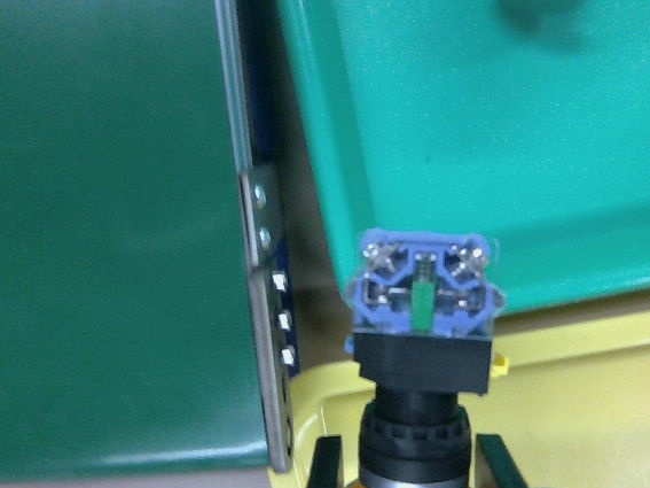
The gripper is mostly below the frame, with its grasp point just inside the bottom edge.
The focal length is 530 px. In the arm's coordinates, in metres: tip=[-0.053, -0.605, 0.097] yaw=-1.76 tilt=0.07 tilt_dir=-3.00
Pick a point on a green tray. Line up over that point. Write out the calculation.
Green tray: at (562, 129)
Where the gripper would land: (408, 467)
Offset right in the picture: about 0.078 m
Offset up in the picture: about 0.105 m
Picture right, in the arm's axes = (cos(yaw), sin(yaw)) = (cos(-1.76), sin(-1.76)) = (-0.188, -0.982)
Picture up, in the arm's axes = (-sin(yaw), cos(yaw)) = (0.982, -0.188)
Move = offset right * picture right + offset up * picture up = 0.078 * (-0.188, -0.982) + 0.105 * (0.982, -0.188) = (0.088, -0.096) m
New position = tip + move = (-0.053, -0.605) + (0.088, -0.096) = (0.035, -0.701) m
Distance to move = sqrt(0.088^2 + (-0.096)^2) = 0.130 m
Lined up before moving (within 0.02 m)? 0.130 >= 0.02, so no
